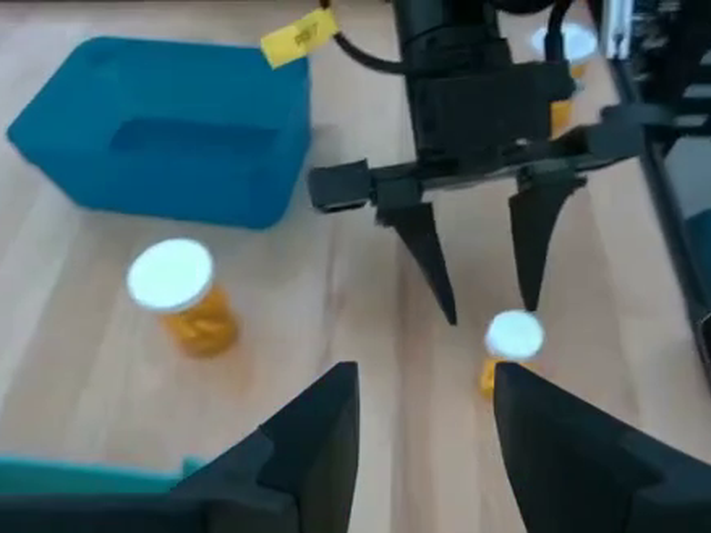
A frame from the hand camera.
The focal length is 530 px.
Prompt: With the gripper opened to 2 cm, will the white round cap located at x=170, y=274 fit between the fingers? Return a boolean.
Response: False

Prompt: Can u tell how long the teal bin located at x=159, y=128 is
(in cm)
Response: 19.4

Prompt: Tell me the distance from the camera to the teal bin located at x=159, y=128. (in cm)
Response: 43.8

